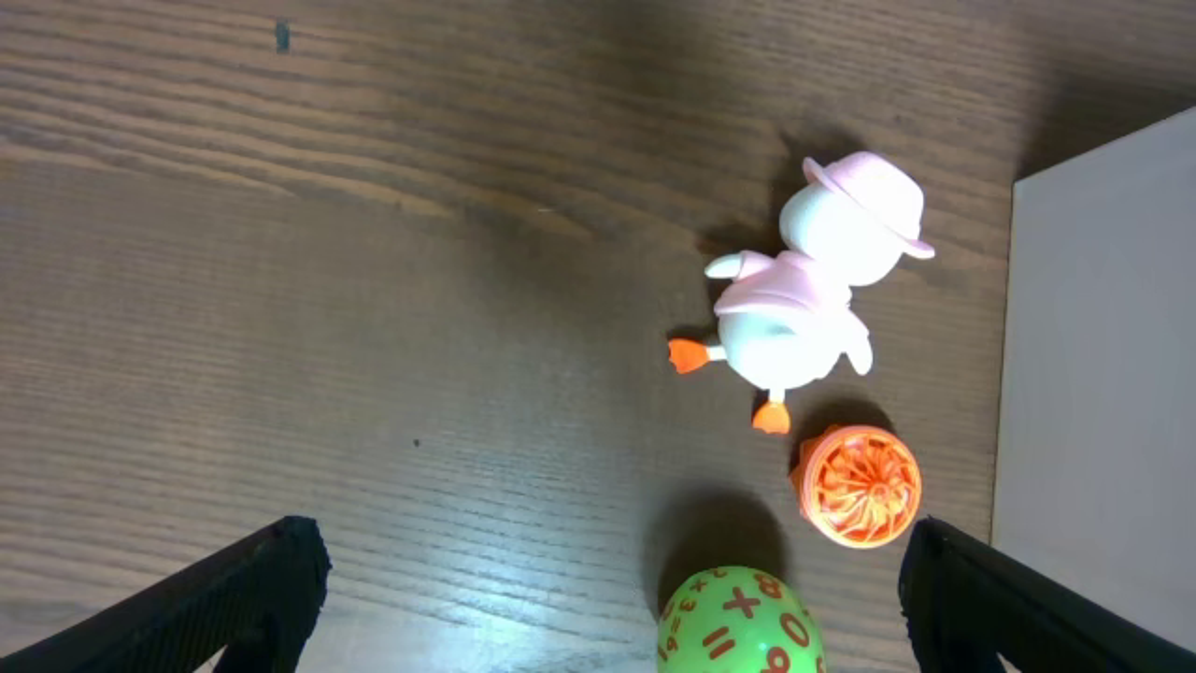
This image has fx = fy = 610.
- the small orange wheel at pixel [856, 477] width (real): 5 centimeters
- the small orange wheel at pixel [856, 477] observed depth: 26 centimeters
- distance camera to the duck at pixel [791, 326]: 23 centimeters
